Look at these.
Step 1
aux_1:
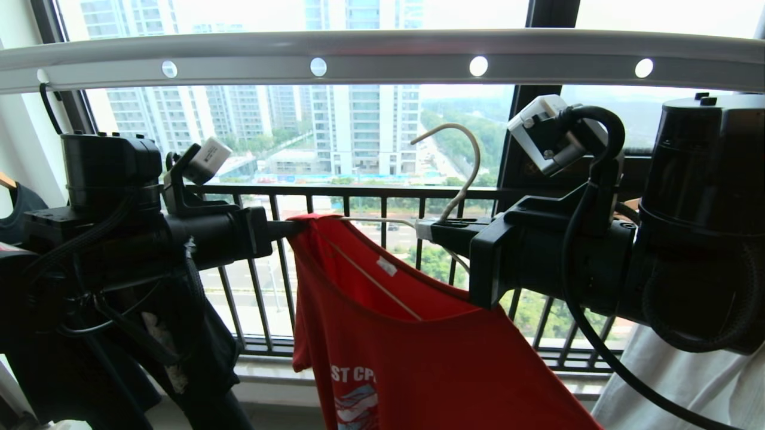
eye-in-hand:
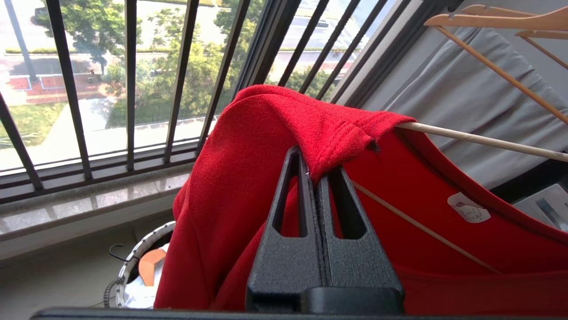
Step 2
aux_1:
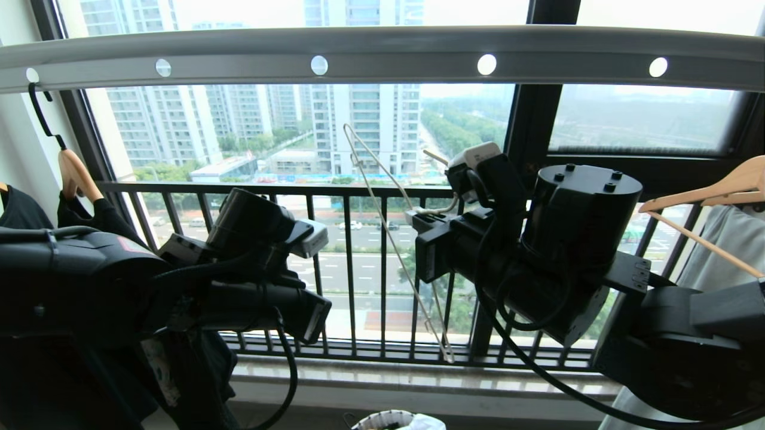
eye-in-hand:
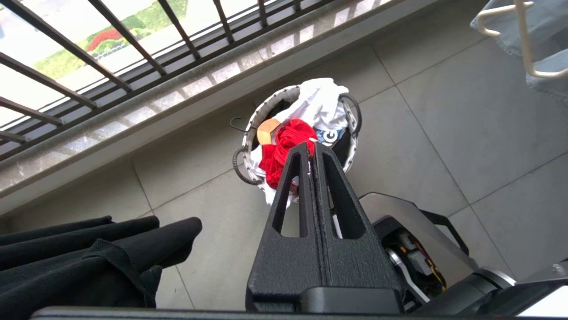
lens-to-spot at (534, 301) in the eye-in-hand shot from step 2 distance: 12.9 inches
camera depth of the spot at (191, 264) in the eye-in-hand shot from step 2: 49.8 inches
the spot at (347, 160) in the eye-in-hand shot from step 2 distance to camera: 36.6 inches
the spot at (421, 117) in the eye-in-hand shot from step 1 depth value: 29.6 inches
